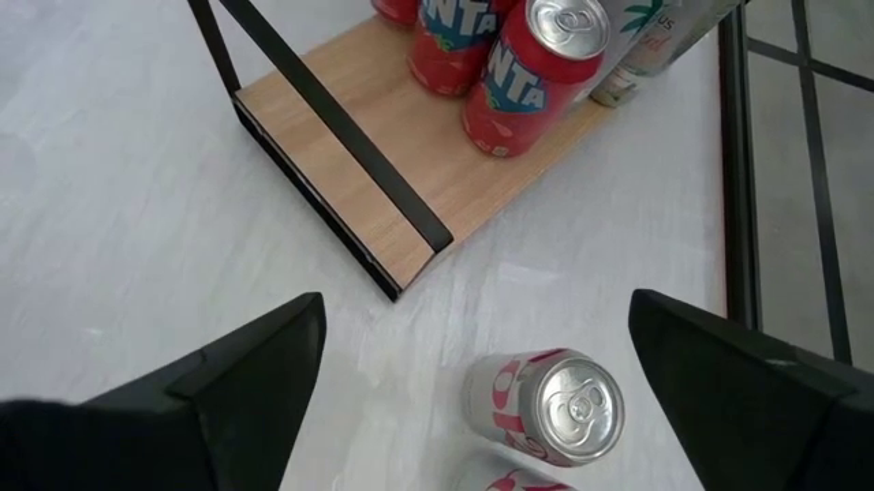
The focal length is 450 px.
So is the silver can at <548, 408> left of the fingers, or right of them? Right.
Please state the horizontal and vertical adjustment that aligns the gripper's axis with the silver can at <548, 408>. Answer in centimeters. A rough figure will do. Right: 5cm and down: 11cm.
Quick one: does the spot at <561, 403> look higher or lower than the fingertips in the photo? Lower.
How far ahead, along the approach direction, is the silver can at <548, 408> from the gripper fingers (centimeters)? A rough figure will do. About 10cm.
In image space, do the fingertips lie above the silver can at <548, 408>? Yes.
